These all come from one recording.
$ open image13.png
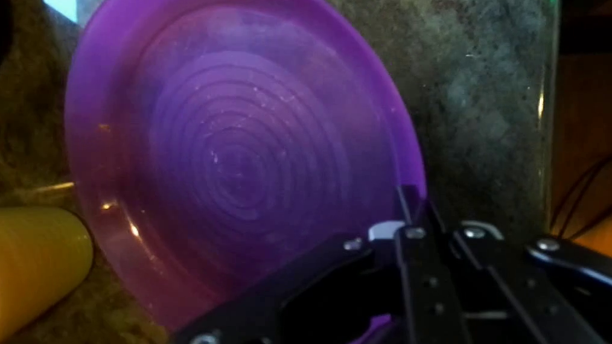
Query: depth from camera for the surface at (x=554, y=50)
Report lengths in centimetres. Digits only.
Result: 23.5
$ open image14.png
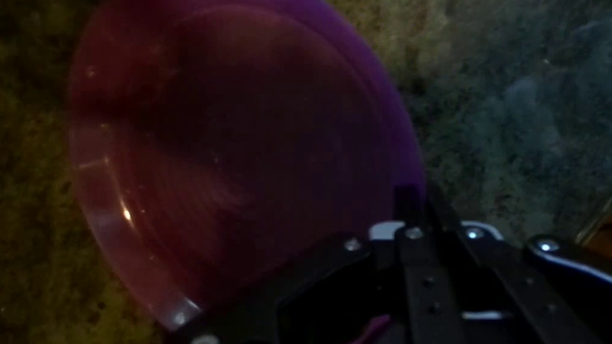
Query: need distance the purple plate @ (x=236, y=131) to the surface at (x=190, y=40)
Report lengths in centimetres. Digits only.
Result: 4.3
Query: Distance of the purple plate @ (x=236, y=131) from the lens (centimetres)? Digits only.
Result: 20.3
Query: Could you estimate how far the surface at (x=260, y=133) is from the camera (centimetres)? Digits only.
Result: 19.8
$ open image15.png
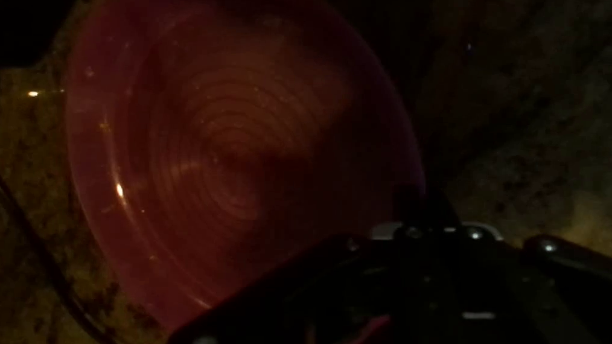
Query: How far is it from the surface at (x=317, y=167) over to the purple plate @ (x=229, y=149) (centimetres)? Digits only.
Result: 4.7
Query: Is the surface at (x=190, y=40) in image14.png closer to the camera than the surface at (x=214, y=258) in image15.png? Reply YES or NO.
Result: YES.
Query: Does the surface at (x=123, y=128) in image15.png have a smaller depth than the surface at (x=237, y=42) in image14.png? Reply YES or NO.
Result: NO.
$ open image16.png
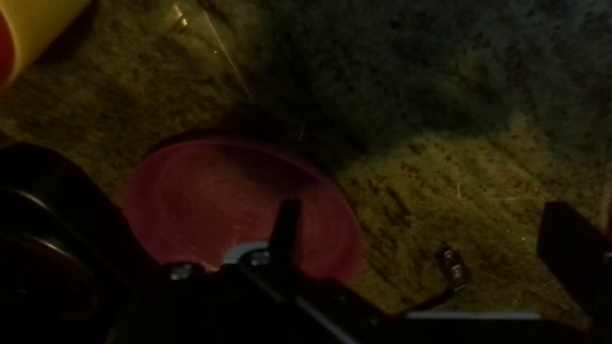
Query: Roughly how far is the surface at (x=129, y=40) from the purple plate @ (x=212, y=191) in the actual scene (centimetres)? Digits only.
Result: 12.4
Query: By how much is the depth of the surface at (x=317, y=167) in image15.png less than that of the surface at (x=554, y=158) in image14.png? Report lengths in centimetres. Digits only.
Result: 3.8
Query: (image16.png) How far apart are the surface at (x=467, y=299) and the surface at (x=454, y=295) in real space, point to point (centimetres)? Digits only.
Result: 1.4
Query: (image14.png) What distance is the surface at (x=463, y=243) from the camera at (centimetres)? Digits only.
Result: 12.0
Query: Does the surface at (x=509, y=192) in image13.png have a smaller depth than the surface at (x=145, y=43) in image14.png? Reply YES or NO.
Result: NO.
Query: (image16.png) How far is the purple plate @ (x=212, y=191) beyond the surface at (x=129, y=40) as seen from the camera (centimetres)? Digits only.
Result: 7.2
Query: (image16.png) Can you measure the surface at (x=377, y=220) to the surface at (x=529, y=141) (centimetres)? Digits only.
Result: 12.4
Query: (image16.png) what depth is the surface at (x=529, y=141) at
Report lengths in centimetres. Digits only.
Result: 26.7
